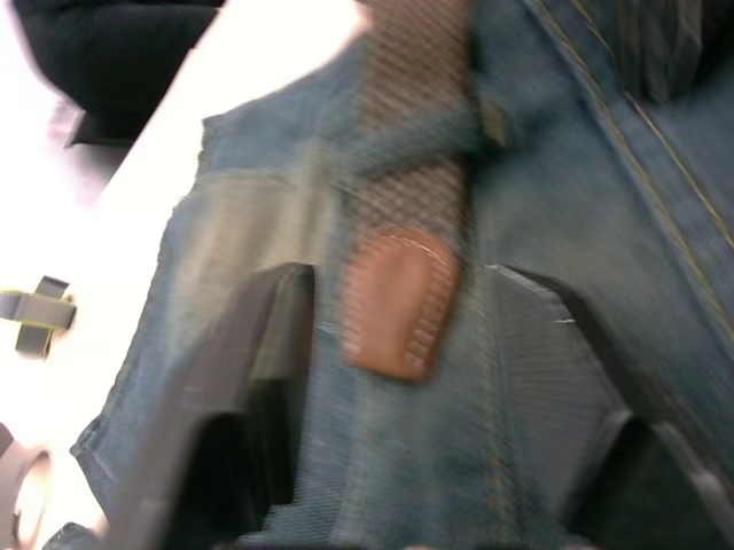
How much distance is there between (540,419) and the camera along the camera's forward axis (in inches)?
2.92

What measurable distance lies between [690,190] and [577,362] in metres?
0.055

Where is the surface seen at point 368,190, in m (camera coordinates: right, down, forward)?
(0.000, -0.024, 0.134)

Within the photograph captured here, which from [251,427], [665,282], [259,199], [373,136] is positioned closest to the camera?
[251,427]

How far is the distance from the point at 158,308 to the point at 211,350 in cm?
20.0

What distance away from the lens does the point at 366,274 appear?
12.7 cm

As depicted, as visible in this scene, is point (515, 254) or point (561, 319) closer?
point (561, 319)

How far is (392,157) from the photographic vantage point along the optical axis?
129 millimetres

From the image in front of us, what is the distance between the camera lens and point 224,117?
24.8 centimetres

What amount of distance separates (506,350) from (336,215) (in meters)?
0.091

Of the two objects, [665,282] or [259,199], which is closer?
[665,282]

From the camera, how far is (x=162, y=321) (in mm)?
236

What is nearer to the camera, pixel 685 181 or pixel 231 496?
pixel 231 496

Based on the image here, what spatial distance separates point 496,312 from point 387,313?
36mm

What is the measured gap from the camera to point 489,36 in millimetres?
134

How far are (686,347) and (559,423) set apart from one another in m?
0.036

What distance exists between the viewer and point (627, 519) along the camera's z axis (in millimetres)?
61

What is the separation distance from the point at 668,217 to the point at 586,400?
54mm

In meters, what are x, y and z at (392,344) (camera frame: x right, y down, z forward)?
(0.007, 0.018, 0.118)

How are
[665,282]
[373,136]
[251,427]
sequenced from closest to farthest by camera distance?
[251,427]
[665,282]
[373,136]

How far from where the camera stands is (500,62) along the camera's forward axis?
0.131 meters

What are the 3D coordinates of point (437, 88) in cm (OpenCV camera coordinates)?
(2.0, -5.3, 12.8)

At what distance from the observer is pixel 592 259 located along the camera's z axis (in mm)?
102
